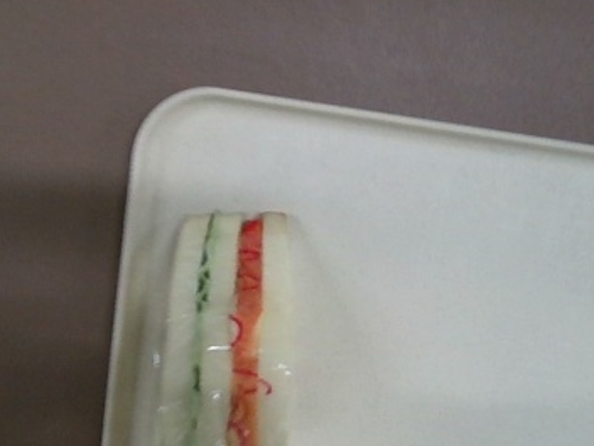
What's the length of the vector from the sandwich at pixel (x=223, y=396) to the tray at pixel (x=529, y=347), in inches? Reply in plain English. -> Straight-line distance, the sandwich at pixel (x=223, y=396) to the tray at pixel (x=529, y=347): 6.6 in.
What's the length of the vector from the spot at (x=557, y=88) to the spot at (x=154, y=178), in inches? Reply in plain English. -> Straight-line distance, the spot at (x=557, y=88) to the spot at (x=154, y=178): 7.4 in.
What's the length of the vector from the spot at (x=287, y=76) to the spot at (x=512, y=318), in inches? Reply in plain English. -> Straight-line distance, the spot at (x=287, y=76) to the spot at (x=512, y=318): 6.1 in.
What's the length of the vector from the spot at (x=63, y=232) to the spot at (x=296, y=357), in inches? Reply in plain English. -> Straight-line distance, the spot at (x=63, y=232) to the spot at (x=296, y=357): 4.9 in.
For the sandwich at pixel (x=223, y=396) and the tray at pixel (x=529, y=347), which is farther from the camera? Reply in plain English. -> Of the sandwich at pixel (x=223, y=396) and the tray at pixel (x=529, y=347), the more remote from the camera is the tray.
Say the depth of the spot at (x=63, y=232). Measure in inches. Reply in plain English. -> The distance from the camera to the spot at (x=63, y=232) is 11.9 in.
